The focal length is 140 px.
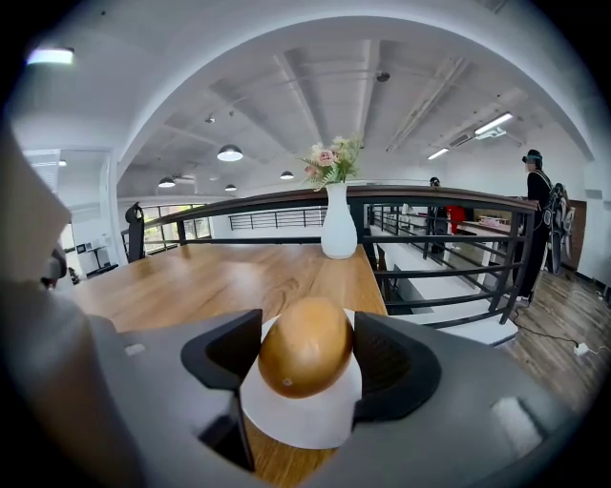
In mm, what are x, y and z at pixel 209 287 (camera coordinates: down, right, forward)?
(108, -225, 296)

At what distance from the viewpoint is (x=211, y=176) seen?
5527 mm

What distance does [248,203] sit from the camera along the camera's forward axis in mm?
704

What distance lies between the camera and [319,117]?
3618mm

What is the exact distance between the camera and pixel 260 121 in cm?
346.3

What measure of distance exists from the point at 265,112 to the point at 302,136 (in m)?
1.873

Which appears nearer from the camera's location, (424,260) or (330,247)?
(330,247)

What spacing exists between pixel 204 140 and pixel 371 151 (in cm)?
645.2

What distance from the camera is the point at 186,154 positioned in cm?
386.1

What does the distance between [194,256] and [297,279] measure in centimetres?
52.4

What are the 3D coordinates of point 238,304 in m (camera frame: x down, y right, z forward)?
(0.114, -0.121, 0.236)

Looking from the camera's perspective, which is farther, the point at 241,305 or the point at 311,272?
the point at 311,272

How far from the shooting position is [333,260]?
405mm

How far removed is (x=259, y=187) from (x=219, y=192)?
2.023m

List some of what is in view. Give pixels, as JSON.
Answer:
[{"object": "golden-brown bun", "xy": [305, 345]}, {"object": "dark railing", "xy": [449, 204]}, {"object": "plate", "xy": [301, 427]}]

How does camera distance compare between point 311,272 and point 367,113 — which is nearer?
point 311,272

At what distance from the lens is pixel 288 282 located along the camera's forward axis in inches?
12.05

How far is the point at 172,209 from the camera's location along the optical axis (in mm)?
5469
